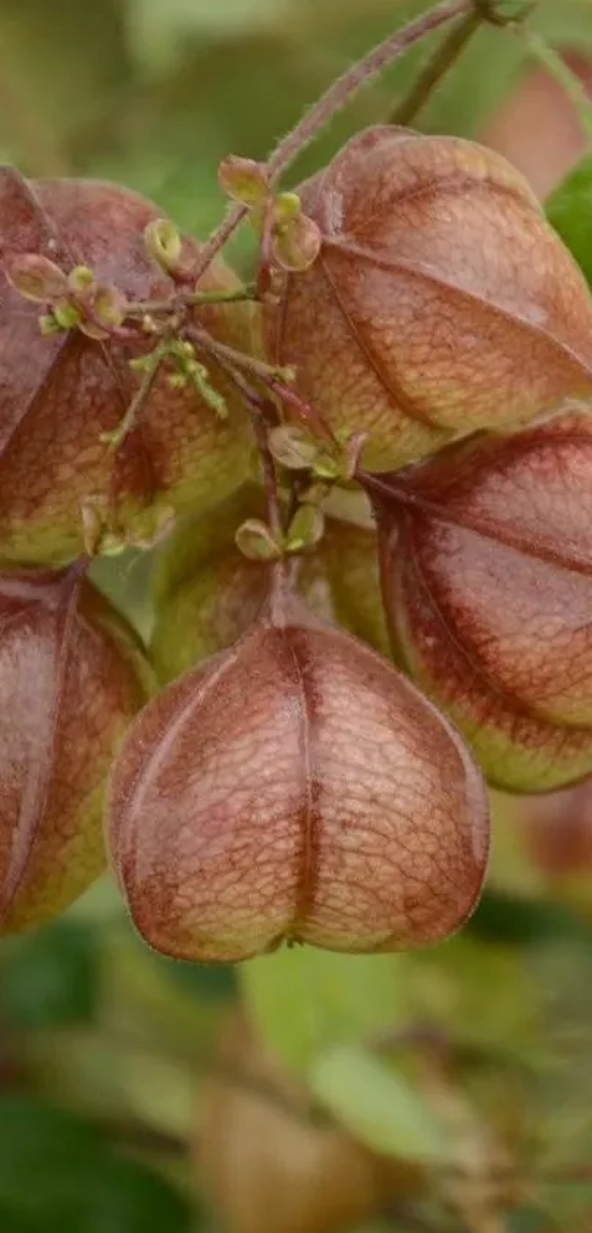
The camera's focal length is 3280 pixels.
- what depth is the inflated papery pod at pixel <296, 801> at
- Maybe 25.9 centimeters.
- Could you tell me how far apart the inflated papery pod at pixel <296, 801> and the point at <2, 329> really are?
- About 4.6 centimeters.
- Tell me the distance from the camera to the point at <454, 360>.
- Estimated at 26.8 centimeters.
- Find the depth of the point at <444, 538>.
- 27.6 centimeters, roughly.
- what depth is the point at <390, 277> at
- 26.3 centimeters.
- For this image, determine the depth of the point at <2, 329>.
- It's 26.7 centimeters away.
